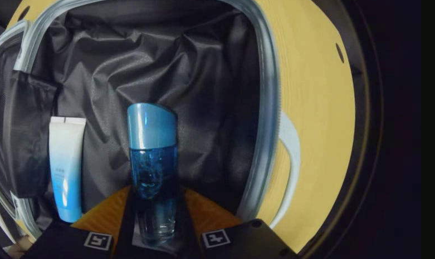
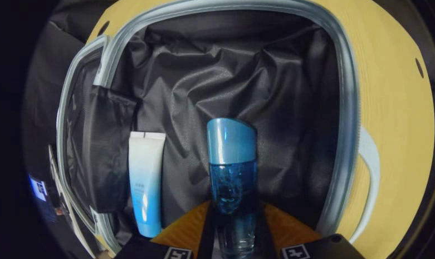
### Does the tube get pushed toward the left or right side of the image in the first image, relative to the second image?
left

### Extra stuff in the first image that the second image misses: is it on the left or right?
right

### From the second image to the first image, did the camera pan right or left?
right

